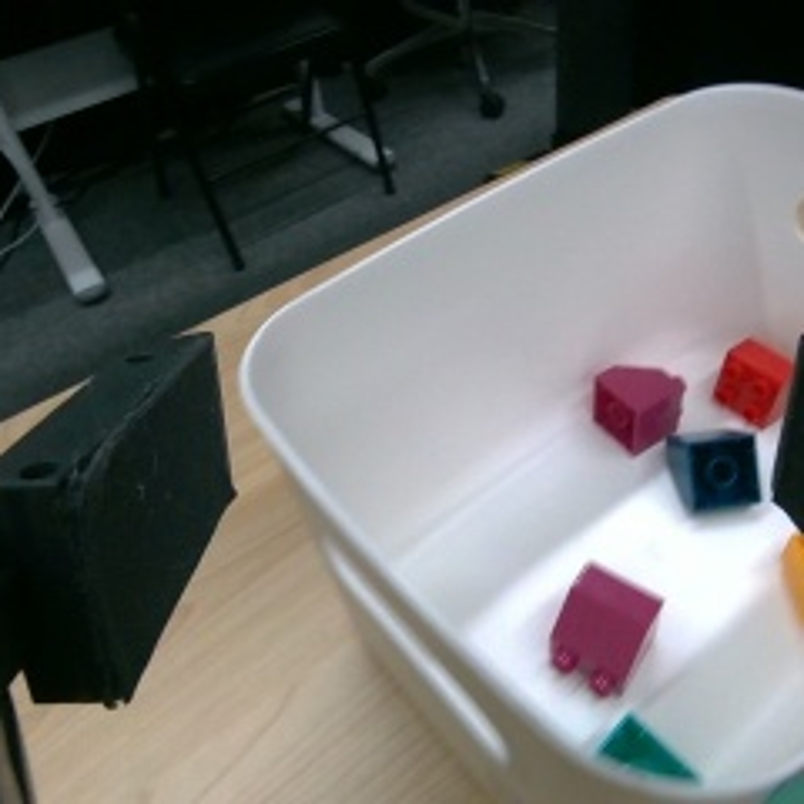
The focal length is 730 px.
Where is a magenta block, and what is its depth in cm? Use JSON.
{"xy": [608, 611], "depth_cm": 26.2}
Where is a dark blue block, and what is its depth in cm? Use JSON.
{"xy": [711, 460], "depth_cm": 32.0}
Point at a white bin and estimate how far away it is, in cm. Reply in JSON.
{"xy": [634, 259], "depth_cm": 33.7}
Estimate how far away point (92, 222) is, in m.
1.90
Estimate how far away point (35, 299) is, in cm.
167.7
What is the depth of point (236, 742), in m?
0.28
